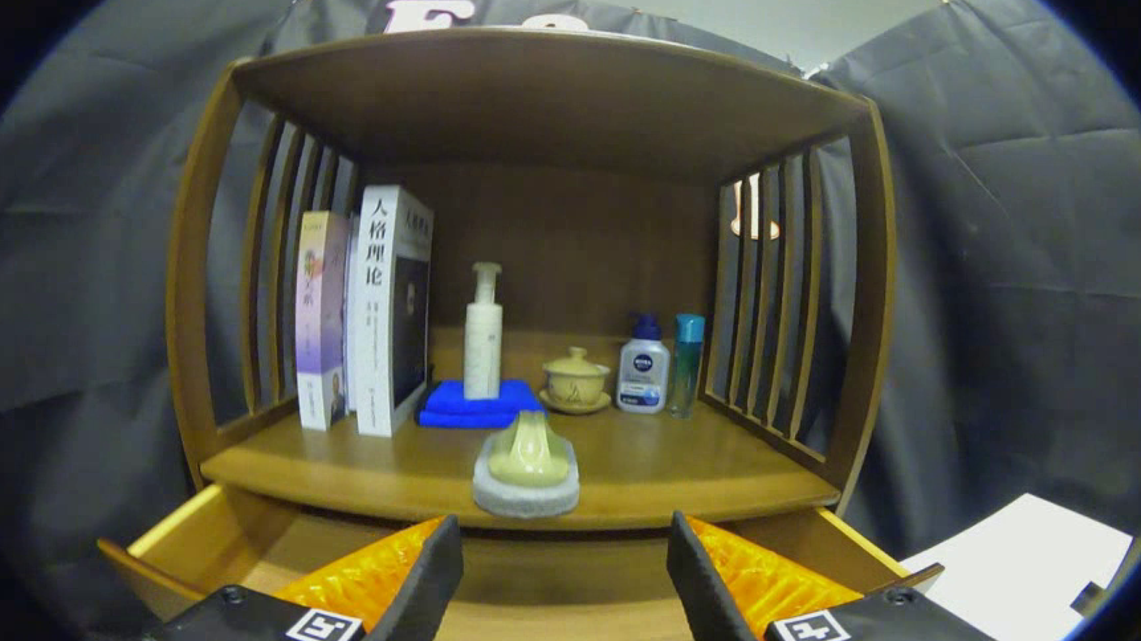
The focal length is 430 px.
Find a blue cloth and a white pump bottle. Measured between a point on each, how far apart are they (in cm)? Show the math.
Blue cloth: pixel (476, 413), depth ≈ 44.5 cm
White pump bottle: pixel (483, 331), depth ≈ 49.1 cm
Difference across the image ≈ 10.2 cm
Depth difference = 49.1 − 44.5 = 4.6 cm
Straight-line distance = √(difference across the image² + depth difference²) = √(10.2² + 4.6²) = 11.2 cm
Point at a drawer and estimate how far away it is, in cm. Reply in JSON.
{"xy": [513, 600], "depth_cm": 29.6}
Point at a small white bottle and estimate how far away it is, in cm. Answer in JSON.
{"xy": [643, 368], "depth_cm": 52.8}
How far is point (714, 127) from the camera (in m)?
0.376
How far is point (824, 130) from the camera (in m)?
0.320
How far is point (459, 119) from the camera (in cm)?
39.1
